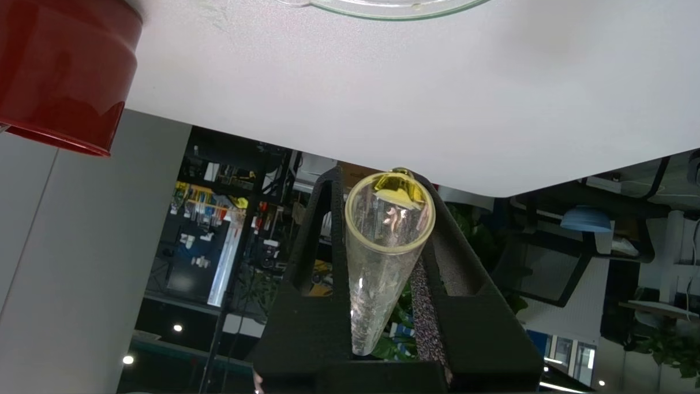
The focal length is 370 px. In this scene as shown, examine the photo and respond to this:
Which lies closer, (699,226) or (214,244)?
(699,226)

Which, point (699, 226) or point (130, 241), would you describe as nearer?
point (130, 241)

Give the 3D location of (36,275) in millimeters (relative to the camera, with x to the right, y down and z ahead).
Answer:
(-445, 112, 514)

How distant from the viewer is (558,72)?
0.18m

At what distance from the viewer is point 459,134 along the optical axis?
0.30 meters

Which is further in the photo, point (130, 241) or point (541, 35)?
point (130, 241)

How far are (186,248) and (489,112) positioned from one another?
4429 millimetres

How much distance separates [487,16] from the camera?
15.7 centimetres

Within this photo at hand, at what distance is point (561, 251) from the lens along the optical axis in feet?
6.73

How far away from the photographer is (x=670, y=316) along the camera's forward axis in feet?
8.78

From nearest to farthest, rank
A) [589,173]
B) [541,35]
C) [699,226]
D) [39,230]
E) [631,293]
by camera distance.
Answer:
1. [541,35]
2. [589,173]
3. [39,230]
4. [699,226]
5. [631,293]

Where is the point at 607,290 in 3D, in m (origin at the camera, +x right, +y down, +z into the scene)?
(2.093, 0.758, 3.049)

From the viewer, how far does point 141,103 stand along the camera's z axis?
1.485 ft

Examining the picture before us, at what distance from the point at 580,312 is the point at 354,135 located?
329.1 centimetres

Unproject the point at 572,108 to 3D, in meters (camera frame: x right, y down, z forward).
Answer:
(0.128, -0.051, 0.214)

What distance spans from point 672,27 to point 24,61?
284 mm

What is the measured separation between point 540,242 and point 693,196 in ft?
3.32

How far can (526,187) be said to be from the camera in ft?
1.33

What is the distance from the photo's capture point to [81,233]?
23.25 inches

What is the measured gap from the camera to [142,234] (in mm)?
800

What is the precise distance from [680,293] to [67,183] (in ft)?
11.48

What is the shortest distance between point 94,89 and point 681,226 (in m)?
3.48

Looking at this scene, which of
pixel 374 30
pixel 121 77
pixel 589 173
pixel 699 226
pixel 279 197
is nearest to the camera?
pixel 374 30
